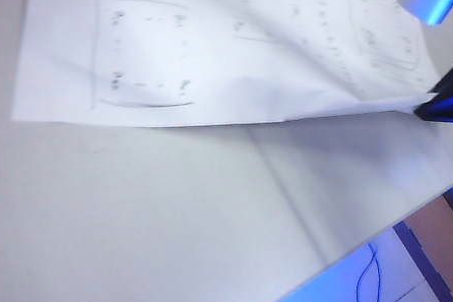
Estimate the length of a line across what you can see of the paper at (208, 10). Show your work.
Actual size ≈ 29.2 cm
Opposite edges: (28, 1), (418, 22)
Size in the image = √((418 − 28)² + (22 − 1)²) = 391 px
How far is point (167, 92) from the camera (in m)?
0.271
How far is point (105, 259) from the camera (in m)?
0.215
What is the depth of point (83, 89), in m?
0.252
